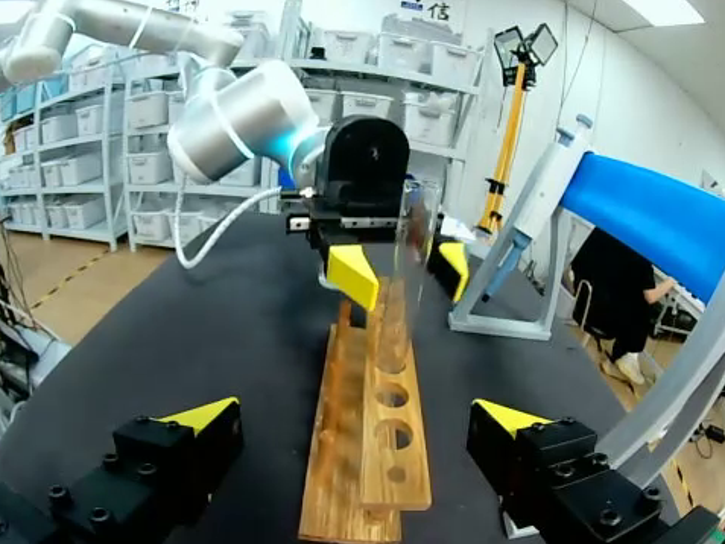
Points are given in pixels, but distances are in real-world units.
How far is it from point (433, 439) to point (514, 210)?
0.28 m

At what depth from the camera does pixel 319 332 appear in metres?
0.37

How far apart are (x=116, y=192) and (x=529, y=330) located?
2948mm

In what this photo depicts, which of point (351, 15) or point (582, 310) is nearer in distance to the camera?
point (582, 310)

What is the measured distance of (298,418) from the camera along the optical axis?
0.838 feet

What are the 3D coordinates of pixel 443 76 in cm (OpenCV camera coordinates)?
(47.0, -114.7, 158.5)

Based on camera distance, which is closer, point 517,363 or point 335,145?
point 335,145

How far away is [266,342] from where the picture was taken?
343 millimetres

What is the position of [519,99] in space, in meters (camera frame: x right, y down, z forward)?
(0.907, -1.016, 1.512)

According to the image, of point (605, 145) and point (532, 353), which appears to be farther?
point (605, 145)

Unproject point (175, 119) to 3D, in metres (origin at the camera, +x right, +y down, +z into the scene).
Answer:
(-1.225, -1.034, 1.690)

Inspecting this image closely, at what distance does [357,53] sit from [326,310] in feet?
5.93

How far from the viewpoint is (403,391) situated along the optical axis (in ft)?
0.63

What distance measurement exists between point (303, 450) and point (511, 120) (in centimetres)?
191.4

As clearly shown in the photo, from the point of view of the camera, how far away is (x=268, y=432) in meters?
0.23

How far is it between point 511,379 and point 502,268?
0.13m

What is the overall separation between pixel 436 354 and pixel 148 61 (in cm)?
246.2

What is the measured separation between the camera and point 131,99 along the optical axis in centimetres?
150.5

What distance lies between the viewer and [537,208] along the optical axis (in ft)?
0.93

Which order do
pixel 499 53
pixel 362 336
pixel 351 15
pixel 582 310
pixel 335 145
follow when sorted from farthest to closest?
1. pixel 351 15
2. pixel 499 53
3. pixel 582 310
4. pixel 362 336
5. pixel 335 145

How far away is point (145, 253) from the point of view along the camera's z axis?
206.4 centimetres

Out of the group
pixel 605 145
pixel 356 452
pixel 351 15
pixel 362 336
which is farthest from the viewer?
pixel 605 145

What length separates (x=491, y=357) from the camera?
370 mm
